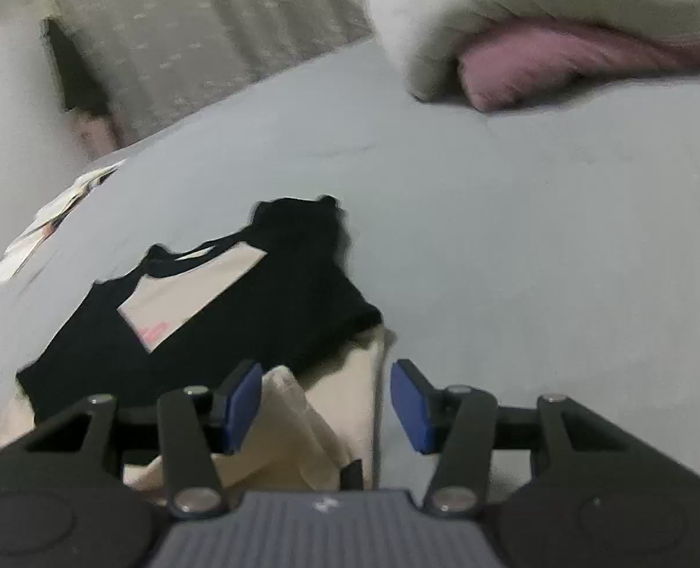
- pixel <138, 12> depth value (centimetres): 193.7
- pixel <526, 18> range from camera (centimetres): 36.2
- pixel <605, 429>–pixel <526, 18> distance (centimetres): 43.8
